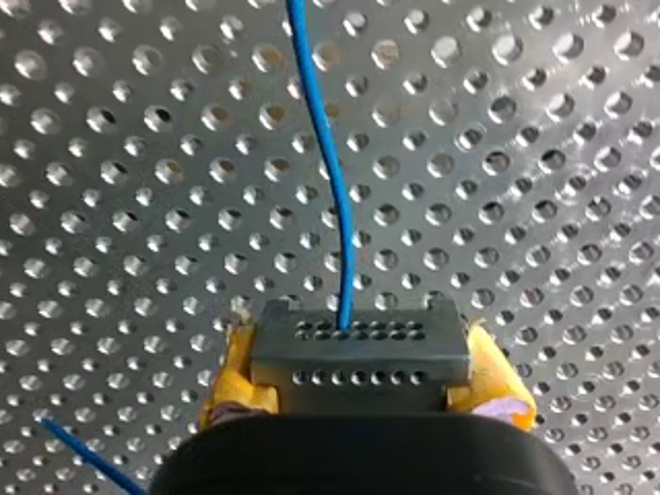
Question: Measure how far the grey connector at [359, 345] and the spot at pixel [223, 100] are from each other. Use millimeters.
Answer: 129 millimeters

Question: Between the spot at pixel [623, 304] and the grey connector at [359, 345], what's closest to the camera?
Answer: the grey connector at [359, 345]

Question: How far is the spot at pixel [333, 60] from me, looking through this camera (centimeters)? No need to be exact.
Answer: 21 centimeters

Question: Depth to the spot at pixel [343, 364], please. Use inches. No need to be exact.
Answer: 5 inches

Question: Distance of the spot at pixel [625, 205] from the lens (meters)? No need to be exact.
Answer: 0.23 meters

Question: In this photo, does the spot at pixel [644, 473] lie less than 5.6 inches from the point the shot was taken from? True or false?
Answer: false

